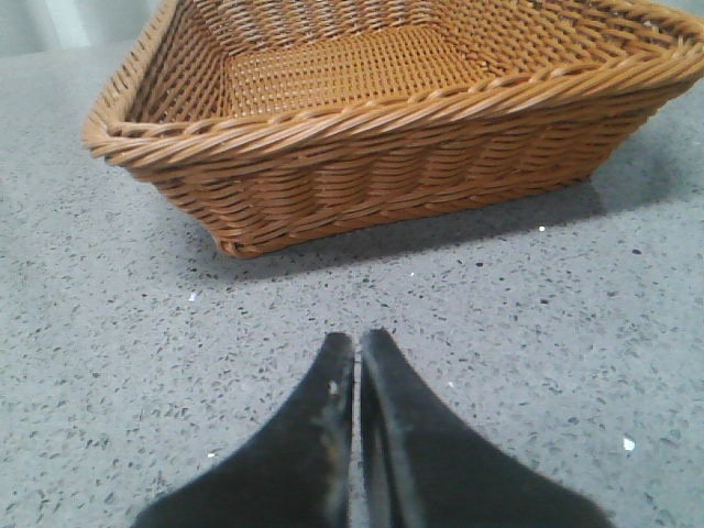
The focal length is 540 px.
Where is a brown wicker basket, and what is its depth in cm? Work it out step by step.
Location: (385, 165)
Endpoints: (84, 128), (638, 128)
Apparent size = 638 - 84 = 554 px
Physical size ≈ 20.8 cm
Distance from the camera = focal length * physical size / apparent size = 540 * 20.8 / 554 = 20.3 cm
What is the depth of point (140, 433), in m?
0.165
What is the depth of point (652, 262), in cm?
20.4
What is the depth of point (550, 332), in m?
0.181
